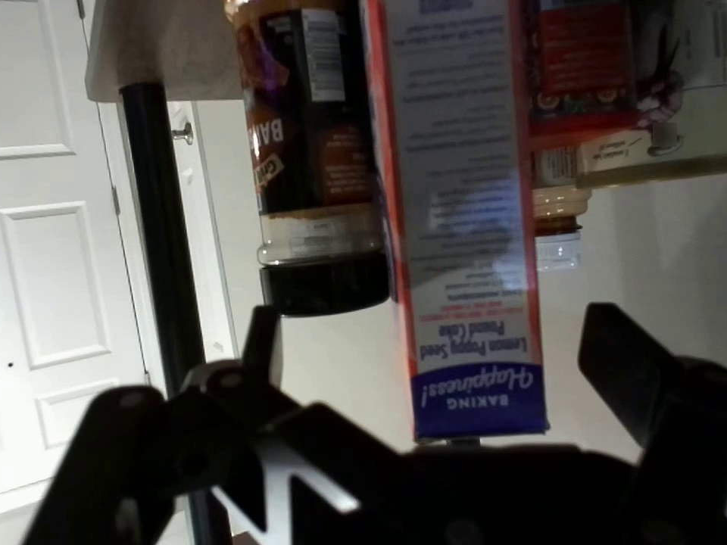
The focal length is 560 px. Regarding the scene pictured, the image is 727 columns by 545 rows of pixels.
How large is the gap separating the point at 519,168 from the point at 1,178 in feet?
7.400

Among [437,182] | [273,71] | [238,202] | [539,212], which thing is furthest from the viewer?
[238,202]

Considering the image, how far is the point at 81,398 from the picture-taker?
209.6 centimetres

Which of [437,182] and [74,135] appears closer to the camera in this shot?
[437,182]

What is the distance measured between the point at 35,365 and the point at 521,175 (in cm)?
228.5

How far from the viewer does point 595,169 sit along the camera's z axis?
26.3 centimetres

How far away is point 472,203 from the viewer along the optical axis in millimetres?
154

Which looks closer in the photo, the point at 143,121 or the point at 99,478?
the point at 99,478

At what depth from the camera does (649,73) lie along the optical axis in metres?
0.235

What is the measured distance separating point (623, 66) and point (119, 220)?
2.208 meters

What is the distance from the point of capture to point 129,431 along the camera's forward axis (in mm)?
96

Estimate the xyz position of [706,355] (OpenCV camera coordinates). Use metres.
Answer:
(0.267, 0.065, 0.450)

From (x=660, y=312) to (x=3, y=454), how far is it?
225.3cm

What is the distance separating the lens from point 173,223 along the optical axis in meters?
0.363

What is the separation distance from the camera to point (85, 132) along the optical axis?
2.068 meters

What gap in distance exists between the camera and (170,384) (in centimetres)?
36.7

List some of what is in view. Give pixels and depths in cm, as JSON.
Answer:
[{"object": "sugar box", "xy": [465, 249], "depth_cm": 15.5}, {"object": "red-labelled container", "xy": [582, 69], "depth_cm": 21.0}, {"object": "barbecue seasoning jar", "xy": [320, 151], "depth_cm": 21.3}]

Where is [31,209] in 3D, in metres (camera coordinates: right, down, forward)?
(-1.227, -0.234, 1.990)
